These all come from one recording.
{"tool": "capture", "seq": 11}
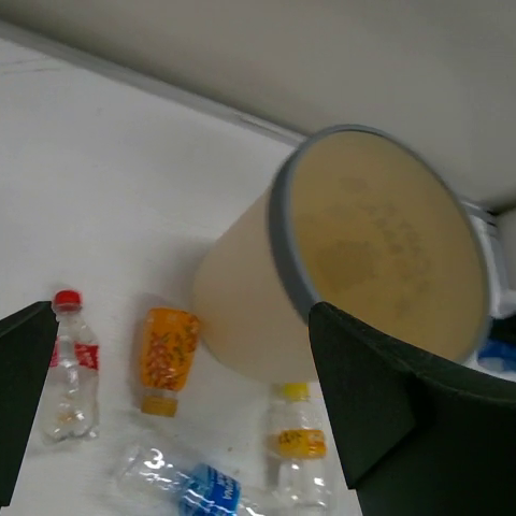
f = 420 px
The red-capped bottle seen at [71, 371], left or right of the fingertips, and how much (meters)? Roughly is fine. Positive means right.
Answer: -0.12
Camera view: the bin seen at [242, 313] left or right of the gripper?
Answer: right
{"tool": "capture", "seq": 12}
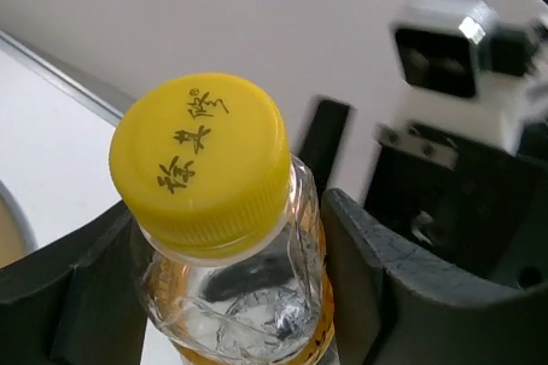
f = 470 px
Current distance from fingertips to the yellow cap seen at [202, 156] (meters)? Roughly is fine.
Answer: 0.06
